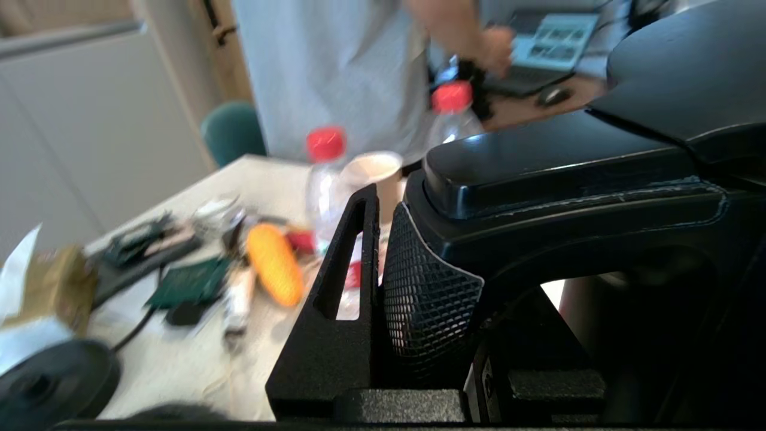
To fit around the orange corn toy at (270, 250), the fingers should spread 5.0 cm.
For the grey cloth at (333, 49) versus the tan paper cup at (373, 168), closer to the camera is the tan paper cup.
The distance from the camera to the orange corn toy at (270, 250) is 48.8 cm.
